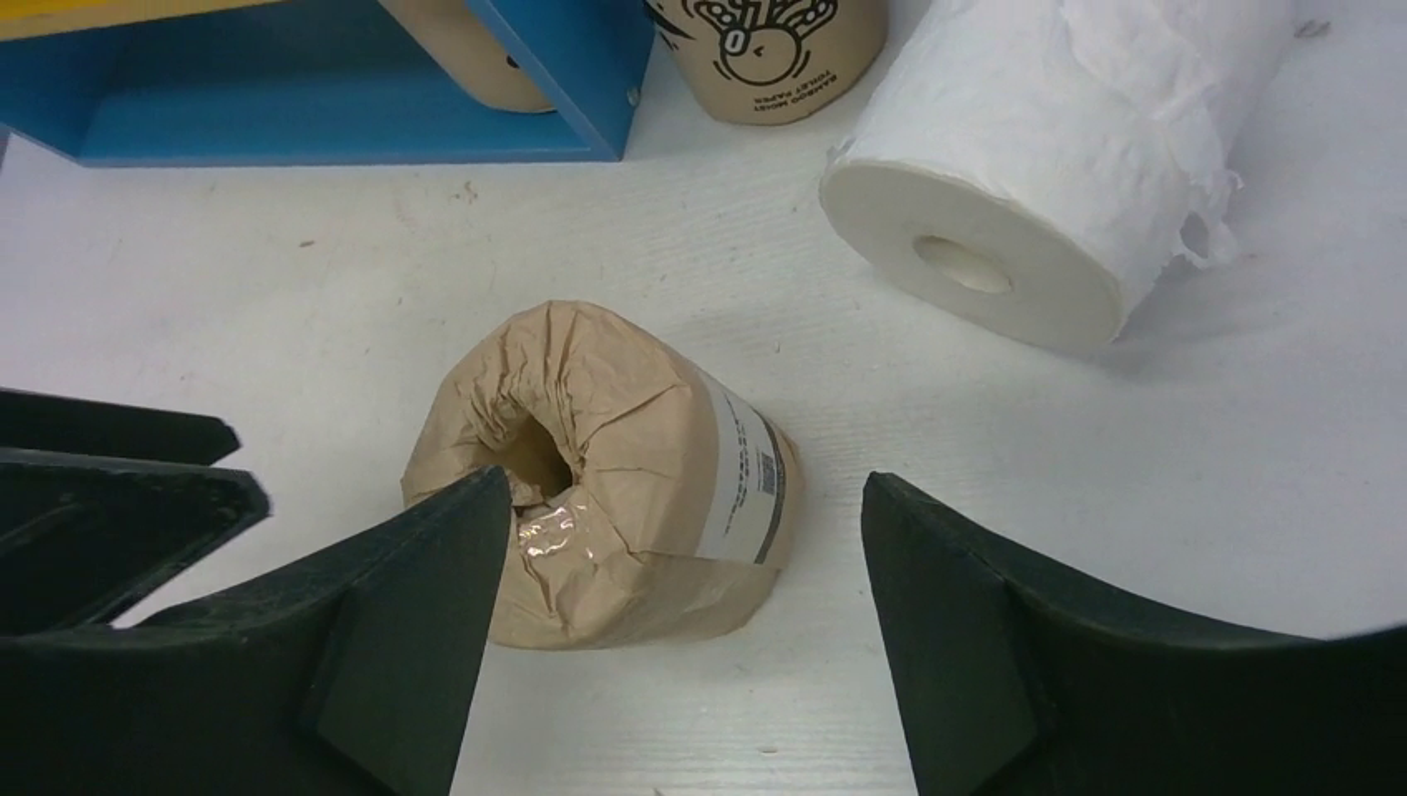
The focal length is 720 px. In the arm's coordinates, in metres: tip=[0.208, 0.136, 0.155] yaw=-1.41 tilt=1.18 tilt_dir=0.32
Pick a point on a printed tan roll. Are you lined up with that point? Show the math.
Printed tan roll: pixel (652, 468)
Spot straight below the gripper: (831, 540)
Gap right in the picture ≈ -0.026 m
Gap up in the picture ≈ 0.012 m
Picture right, in the arm's axes = (cos(yaw), sin(yaw)) = (cos(-1.41), sin(-1.41)) = (0.160, -0.987)
Picture up, in the arm's axes = (-sin(yaw), cos(yaw)) = (0.987, 0.160)
Move = gap right × picture right + gap up × picture up = -0.026 × (0.160, -0.987) + 0.012 × (0.987, 0.160) = (0.008, 0.028) m
Goal = tip + move = (0.208, 0.136) + (0.008, 0.028) = (0.216, 0.164) m
Distance to move = √(0.008² + 0.028²) = 0.029 m
Lined up (within 0.02 m)? 0.029 ≥ 0.02, so no
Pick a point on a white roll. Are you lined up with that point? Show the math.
White roll: pixel (1027, 174)
Spot straight below the gripper: (831, 540)
Gap right in the picture ≈ 0.079 m
Gap up in the picture ≈ 0.086 m
Picture right, in the arm's axes = (cos(yaw), sin(yaw)) = (cos(-1.41), sin(-1.41)) = (0.160, -0.987)
Picture up, in the arm's axes = (-sin(yaw), cos(yaw)) = (0.987, 0.160)
Move = gap right × picture right + gap up × picture up = 0.079 × (0.160, -0.987) + 0.086 × (0.987, 0.160) = (0.098, -0.064) m
Goal = tip + move = (0.208, 0.136) + (0.098, -0.064) = (0.306, 0.072) m
Distance to move = √(0.098² + (-0.064)²) = 0.117 m
Lined up (within 0.02 m)? 0.117 ≥ 0.02, so no
